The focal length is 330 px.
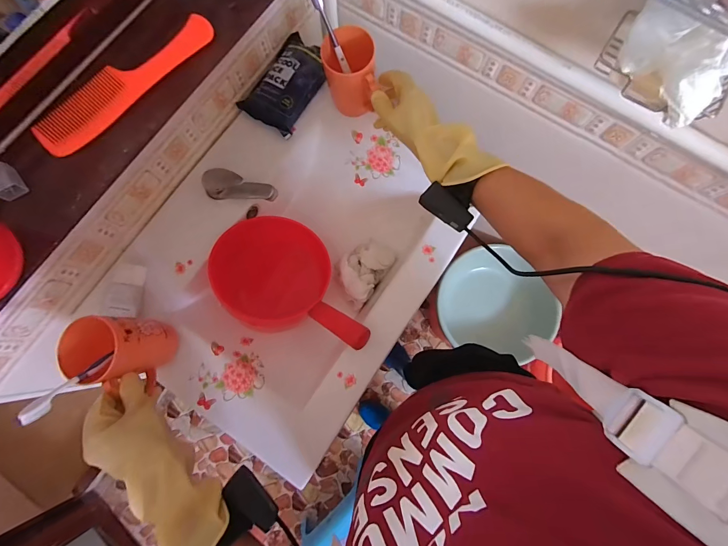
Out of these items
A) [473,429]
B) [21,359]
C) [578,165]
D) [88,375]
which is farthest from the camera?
[578,165]

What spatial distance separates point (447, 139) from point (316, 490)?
1333 millimetres

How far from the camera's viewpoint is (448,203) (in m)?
0.43

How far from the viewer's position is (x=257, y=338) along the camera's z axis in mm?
585

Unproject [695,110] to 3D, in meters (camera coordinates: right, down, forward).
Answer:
(0.355, -0.174, 0.357)

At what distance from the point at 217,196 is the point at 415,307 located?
0.38 metres

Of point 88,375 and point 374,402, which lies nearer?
point 88,375

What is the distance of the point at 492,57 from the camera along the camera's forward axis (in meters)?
0.56

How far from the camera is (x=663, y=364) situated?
0.18 meters

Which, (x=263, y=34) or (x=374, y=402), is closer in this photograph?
(x=263, y=34)

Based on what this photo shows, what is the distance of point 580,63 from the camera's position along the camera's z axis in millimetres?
461

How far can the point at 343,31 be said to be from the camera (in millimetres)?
501

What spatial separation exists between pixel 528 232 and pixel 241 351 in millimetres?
458

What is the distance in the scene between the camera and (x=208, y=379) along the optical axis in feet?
1.69

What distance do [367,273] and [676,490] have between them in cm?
48.6

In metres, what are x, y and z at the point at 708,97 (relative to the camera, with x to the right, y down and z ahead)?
(0.364, -0.186, 0.352)

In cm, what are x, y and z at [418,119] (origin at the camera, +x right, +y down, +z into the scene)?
(7.3, -20.4, 44.2)

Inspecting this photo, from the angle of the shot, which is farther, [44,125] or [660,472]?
[44,125]

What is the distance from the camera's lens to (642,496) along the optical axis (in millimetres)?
156

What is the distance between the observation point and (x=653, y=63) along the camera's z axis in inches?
15.09

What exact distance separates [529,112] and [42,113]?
2.312ft

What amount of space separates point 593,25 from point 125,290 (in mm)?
768

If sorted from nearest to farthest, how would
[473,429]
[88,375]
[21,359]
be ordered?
[473,429] → [88,375] → [21,359]
